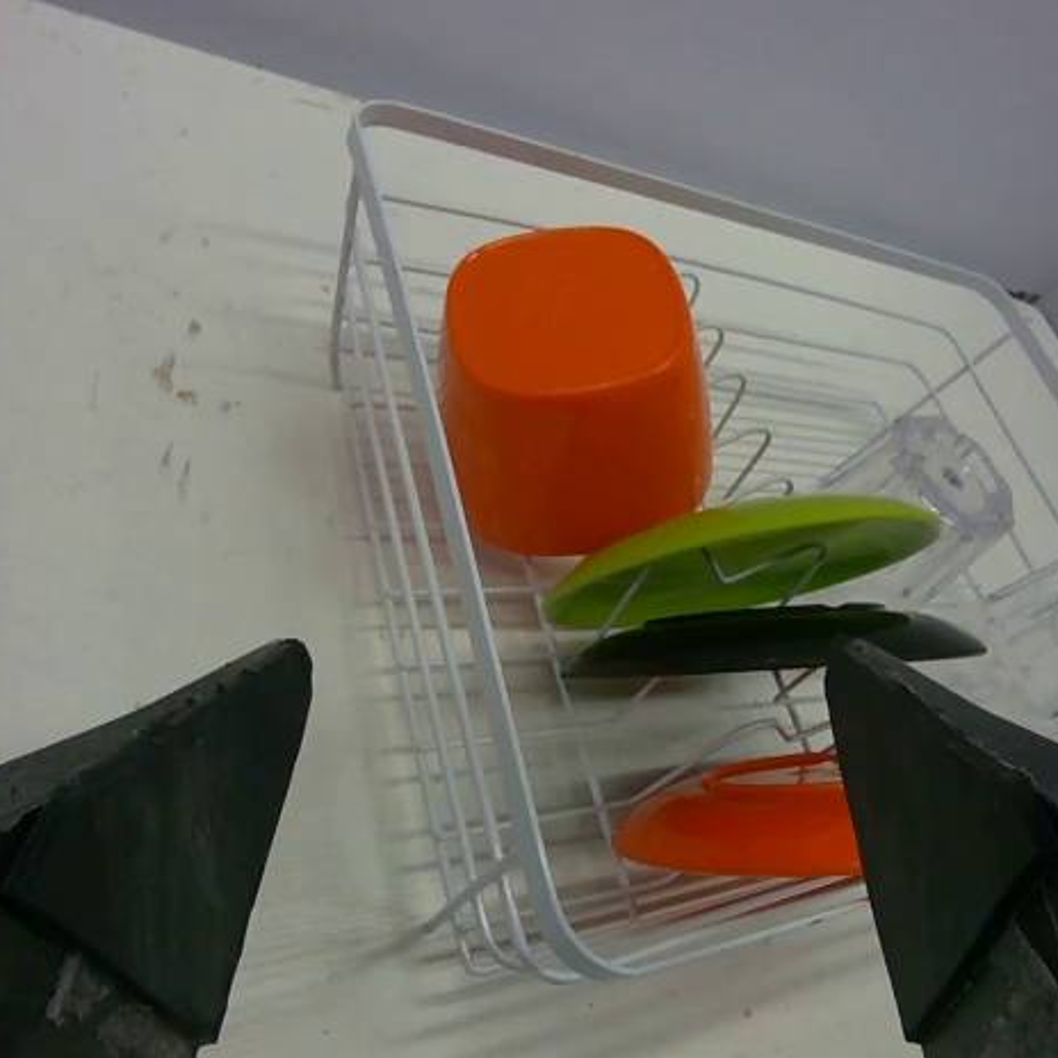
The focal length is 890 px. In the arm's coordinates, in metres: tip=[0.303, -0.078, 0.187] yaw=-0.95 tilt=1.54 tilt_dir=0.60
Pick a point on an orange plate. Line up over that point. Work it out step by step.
Orange plate: pixel (758, 819)
Where the gripper would land: (308, 965)
Gap right in the image: about 0.107 m
Gap up in the image: about 0.032 m
Image right, in the arm's axes = (cos(yaw), sin(yaw)) = (cos(-0.95), sin(-0.95)) = (0.582, -0.813)
Image up, in the arm's axes = (-sin(yaw), cos(yaw)) = (0.813, 0.582)
Move = gap right * image right + gap up * image up = 0.107 * (0.582, -0.813) + 0.032 * (0.813, 0.582) = (0.088, -0.068) m
New position = tip + move = (0.303, -0.078) + (0.088, -0.068) = (0.391, -0.146) m
Distance to move = sqrt(0.088^2 + (-0.068)^2) = 0.111 m
Lined up already (within 0.02 m)? 0.111 >= 0.02, so no
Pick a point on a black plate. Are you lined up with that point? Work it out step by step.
Black plate: pixel (746, 639)
Where the gripper would land: (308, 965)
Gap right in the image: about 0.100 m
Gap up in the image: about 0.087 m
Image right, in the arm's axes = (cos(yaw), sin(yaw)) = (cos(-0.95), sin(-0.95)) = (0.582, -0.813)
Image up, in the arm's axes = (-sin(yaw), cos(yaw)) = (0.813, 0.582)
Move = gap right * image right + gap up * image up = 0.100 * (0.582, -0.813) + 0.087 * (0.813, 0.582) = (0.129, -0.031) m
New position = tip + move = (0.303, -0.078) + (0.129, -0.031) = (0.432, -0.109) m
Distance to move = sqrt(0.129^2 + (-0.031)^2) = 0.133 m
Lined up (within 0.02 m)? 0.133 >= 0.02, so no
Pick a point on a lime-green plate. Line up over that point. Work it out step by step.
Lime-green plate: pixel (680, 557)
Where the gripper would land: (308, 965)
Gap right in the image: about 0.076 m
Gap up in the image: about 0.111 m
Image right, in the arm's axes = (cos(yaw), sin(yaw)) = (cos(-0.95), sin(-0.95)) = (0.582, -0.813)
Image up, in the arm's axes = (-sin(yaw), cos(yaw)) = (0.813, 0.582)
Move = gap right * image right + gap up * image up = 0.076 * (0.582, -0.813) + 0.111 * (0.813, 0.582) = (0.134, 0.003) m
New position = tip + move = (0.303, -0.078) + (0.134, 0.003) = (0.437, -0.075) m
Distance to move = sqrt(0.134^2 + 0.003^2) = 0.134 m
Lined up already (within 0.02 m)? 0.134 >= 0.02, so no
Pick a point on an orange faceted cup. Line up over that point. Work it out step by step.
Orange faceted cup: pixel (575, 400)
Where the gripper would land: (308, 965)
Gap right in the image: about 0.029 m
Gap up in the image: about 0.151 m
Image right, in the arm's axes = (cos(yaw), sin(yaw)) = (cos(-0.95), sin(-0.95)) = (0.582, -0.813)
Image up, in the arm's axes = (-sin(yaw), cos(yaw)) = (0.813, 0.582)
Move = gap right * image right + gap up * image up = 0.029 * (0.582, -0.813) + 0.151 * (0.813, 0.582) = (0.140, 0.064) m
New position = tip + move = (0.303, -0.078) + (0.140, 0.064) = (0.443, -0.014) m
Distance to move = sqrt(0.140^2 + 0.064^2) = 0.154 m
Lined up already (within 0.02 m)? 0.154 >= 0.02, so no
